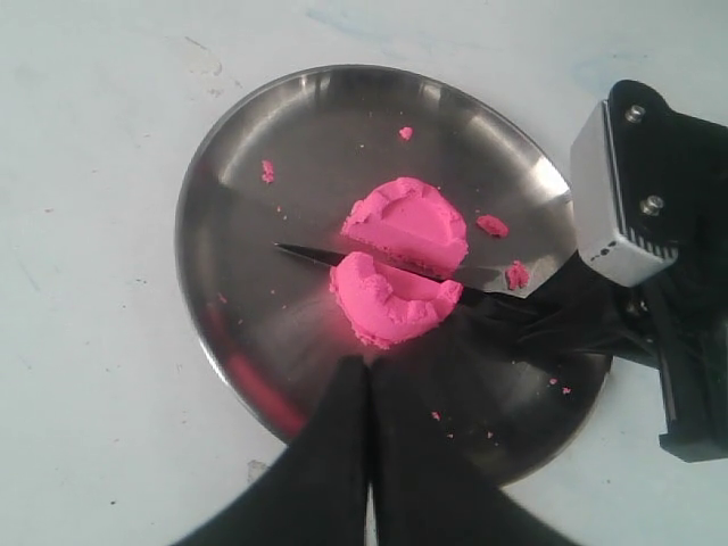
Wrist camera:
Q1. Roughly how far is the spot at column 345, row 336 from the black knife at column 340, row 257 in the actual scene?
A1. 45 mm

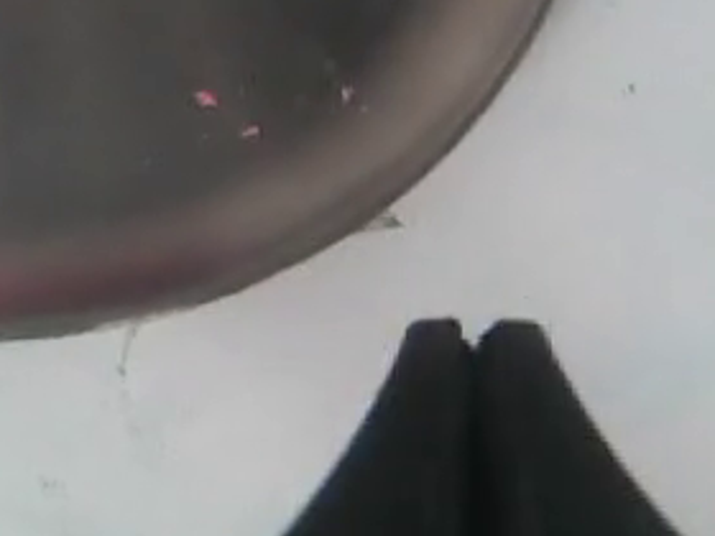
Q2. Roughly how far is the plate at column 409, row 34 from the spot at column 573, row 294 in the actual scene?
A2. 72 mm

